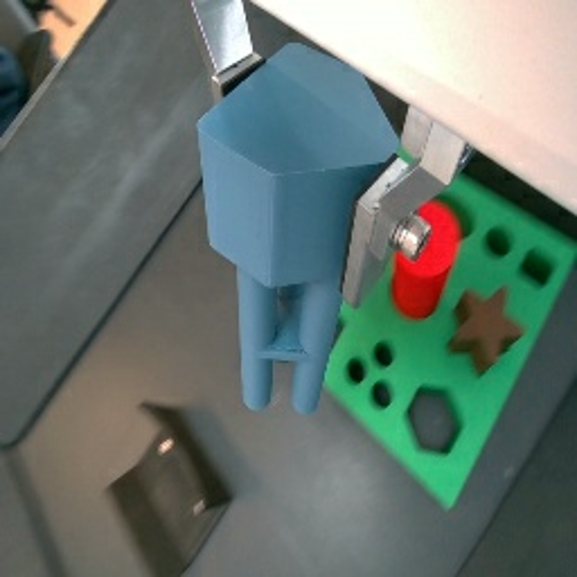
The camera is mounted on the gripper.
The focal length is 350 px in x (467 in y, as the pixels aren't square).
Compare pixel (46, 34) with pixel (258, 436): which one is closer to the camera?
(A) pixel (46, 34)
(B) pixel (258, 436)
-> (B)
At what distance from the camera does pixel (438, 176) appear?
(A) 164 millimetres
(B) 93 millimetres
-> (B)
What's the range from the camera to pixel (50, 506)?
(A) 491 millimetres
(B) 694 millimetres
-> (A)
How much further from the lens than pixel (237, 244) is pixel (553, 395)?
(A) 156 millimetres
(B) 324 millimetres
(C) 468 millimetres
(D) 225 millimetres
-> (D)
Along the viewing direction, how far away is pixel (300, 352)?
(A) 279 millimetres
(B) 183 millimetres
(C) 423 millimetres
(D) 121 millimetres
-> (B)
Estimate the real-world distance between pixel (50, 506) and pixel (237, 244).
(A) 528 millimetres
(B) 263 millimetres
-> (A)
